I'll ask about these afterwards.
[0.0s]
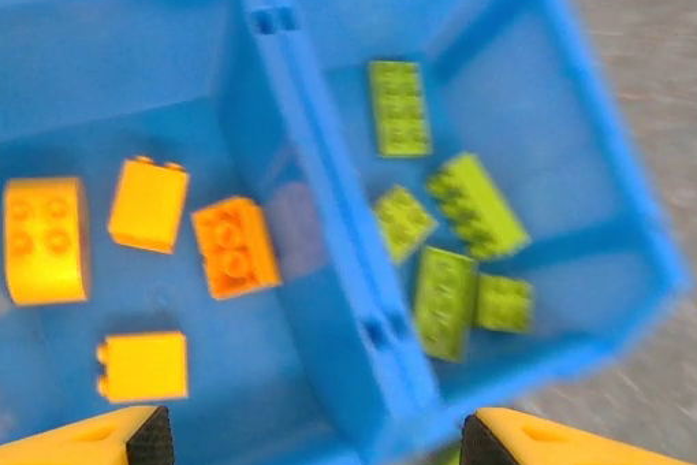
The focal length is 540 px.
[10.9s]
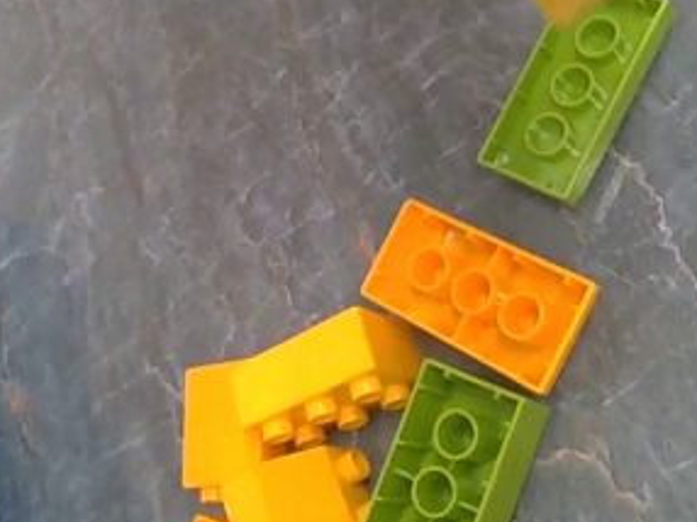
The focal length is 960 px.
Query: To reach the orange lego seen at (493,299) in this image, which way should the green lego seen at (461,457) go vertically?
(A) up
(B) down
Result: (A)
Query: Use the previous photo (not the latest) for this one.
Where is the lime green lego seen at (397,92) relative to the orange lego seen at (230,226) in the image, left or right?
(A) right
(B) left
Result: (A)
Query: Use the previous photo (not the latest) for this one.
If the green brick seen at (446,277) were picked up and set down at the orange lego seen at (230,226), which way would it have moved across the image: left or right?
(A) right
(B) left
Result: (B)
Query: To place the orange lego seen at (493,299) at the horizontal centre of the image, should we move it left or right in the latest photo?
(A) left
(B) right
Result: (A)
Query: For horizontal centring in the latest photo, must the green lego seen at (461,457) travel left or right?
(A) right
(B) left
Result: (B)
